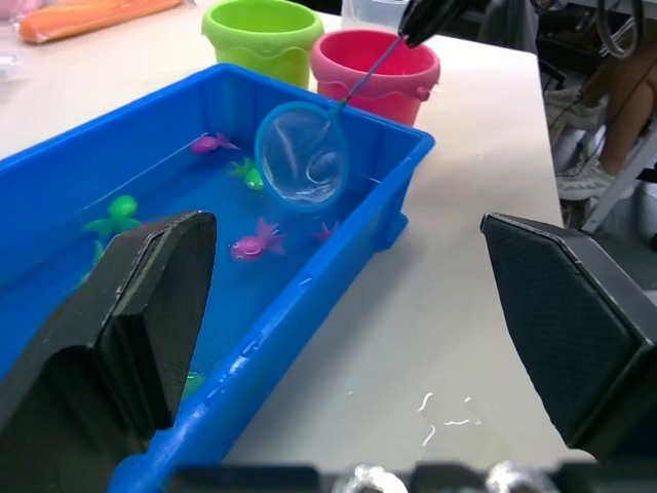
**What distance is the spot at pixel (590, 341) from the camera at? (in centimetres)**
6.3

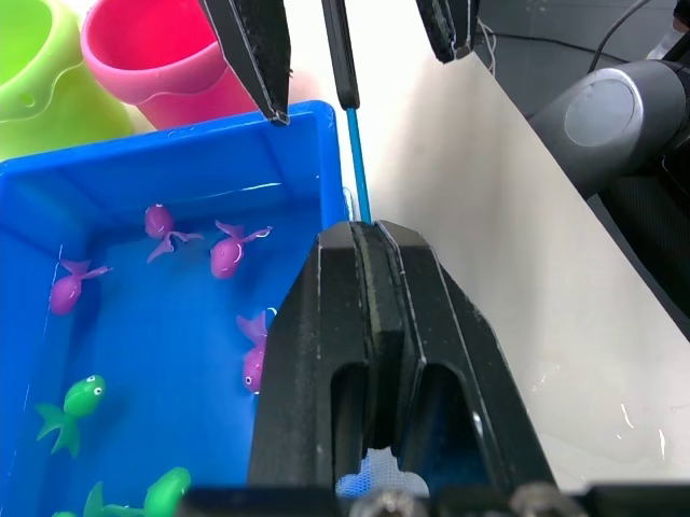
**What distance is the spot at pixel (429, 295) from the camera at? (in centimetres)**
6.4

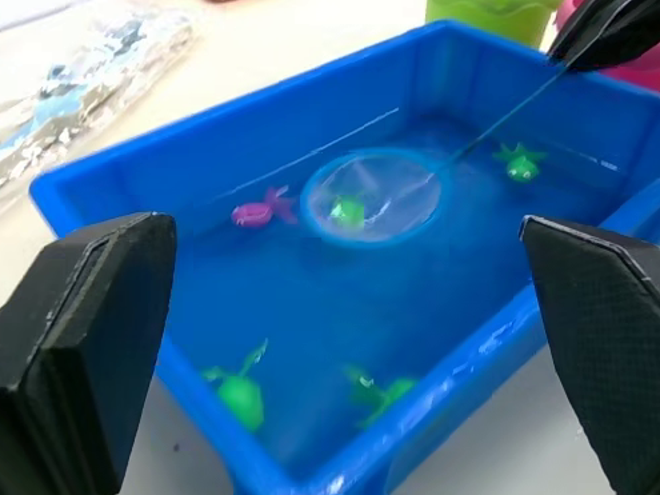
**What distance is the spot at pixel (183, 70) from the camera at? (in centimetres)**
48.4

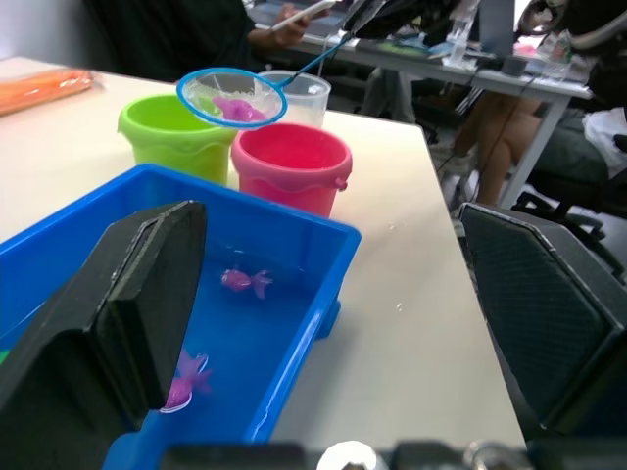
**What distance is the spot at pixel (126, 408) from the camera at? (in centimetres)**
6.4

